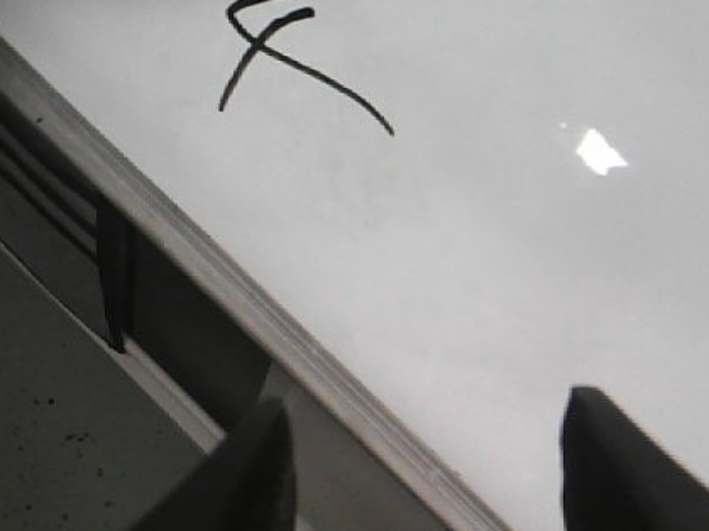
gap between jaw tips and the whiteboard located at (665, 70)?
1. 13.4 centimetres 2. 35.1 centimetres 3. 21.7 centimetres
3.
